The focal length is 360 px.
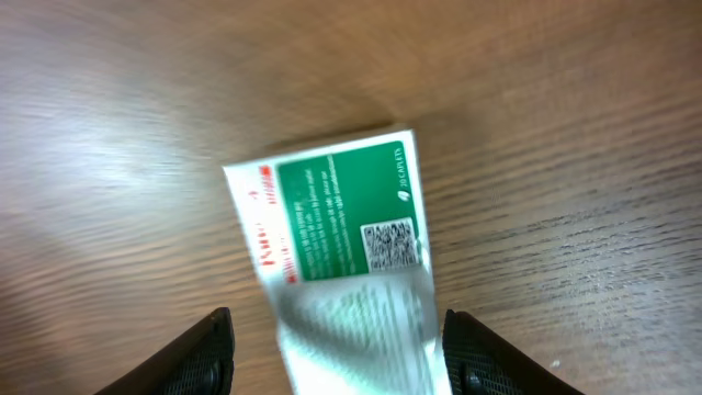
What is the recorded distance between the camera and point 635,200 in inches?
4.43

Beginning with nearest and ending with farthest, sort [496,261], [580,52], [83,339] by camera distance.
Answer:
[580,52] < [496,261] < [83,339]

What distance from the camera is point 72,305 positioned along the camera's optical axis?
0.15 metres

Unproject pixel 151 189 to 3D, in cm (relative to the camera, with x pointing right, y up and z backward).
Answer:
(-7.1, 0.3, -12.9)

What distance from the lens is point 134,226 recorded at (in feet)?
0.44

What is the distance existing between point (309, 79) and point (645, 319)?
0.14m

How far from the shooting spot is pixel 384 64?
10.9 cm

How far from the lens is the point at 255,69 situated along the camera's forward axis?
0.373 ft

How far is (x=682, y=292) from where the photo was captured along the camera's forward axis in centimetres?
11.9

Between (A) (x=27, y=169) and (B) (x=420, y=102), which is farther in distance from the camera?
(A) (x=27, y=169)

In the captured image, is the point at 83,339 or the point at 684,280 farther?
the point at 83,339

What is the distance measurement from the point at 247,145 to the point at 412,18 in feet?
0.22

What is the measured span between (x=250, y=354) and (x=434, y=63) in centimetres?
13.0

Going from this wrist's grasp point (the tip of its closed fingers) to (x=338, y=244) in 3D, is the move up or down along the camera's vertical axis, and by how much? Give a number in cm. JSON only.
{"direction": "up", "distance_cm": 2.1}

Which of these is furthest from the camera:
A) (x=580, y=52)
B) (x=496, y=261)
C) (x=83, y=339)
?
(x=83, y=339)

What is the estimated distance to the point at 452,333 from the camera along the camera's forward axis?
0.09m

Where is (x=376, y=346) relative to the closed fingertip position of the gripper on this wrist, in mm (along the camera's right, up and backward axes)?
(9, -11, -13)

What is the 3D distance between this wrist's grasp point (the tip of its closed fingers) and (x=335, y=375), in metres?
0.03

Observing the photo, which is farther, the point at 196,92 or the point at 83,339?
the point at 83,339

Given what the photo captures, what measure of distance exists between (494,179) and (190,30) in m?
0.11

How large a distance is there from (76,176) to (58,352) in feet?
0.28

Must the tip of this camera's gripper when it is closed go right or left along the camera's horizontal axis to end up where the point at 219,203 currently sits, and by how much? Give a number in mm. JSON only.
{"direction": "left", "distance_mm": 46}

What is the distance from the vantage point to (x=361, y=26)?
10.7 cm

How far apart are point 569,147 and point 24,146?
7.46 inches

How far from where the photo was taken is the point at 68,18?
0.12m

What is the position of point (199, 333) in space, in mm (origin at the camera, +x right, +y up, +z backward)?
(-32, -29, -75)

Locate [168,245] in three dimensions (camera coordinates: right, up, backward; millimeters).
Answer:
(-68, -19, -135)
